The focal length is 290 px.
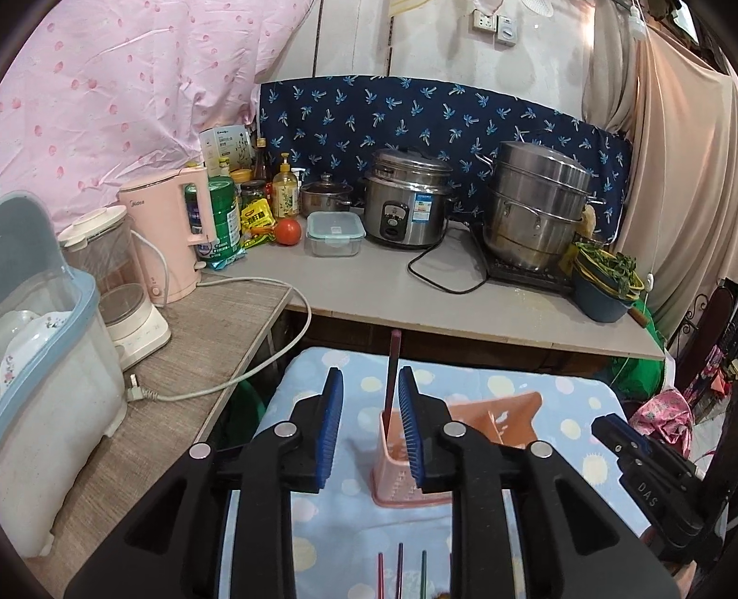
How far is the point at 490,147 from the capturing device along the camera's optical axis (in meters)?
0.835

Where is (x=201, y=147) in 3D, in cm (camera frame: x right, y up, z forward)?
(-54.0, 49.0, 71.5)

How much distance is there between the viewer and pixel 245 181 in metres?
0.823

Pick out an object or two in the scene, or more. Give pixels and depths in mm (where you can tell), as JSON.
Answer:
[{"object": "rice cooker", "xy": [407, 207], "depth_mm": 721}, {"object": "dark red chopstick", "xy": [391, 371]}, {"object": "blue dotted table", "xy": [557, 417], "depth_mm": 400}, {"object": "steel steamer pot", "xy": [538, 216], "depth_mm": 585}, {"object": "pink kettle", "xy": [168, 230], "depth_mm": 421}, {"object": "food box", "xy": [334, 230], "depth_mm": 715}]

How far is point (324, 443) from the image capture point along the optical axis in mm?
77

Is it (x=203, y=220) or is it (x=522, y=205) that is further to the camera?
(x=522, y=205)

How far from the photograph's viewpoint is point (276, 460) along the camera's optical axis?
0.206ft

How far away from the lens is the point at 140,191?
0.351 meters

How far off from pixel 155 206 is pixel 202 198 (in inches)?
3.64

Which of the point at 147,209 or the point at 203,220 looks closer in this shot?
the point at 147,209

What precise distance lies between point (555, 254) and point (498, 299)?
22.7cm

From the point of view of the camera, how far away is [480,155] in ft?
2.827

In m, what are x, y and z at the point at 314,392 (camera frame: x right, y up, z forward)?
(-0.088, -0.150, 0.443)

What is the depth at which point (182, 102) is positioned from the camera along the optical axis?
52.1 cm

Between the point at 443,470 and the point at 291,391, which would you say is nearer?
the point at 443,470

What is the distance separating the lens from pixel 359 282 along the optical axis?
2.126ft

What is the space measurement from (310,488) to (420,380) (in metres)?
0.433

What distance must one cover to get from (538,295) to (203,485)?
31.90 inches
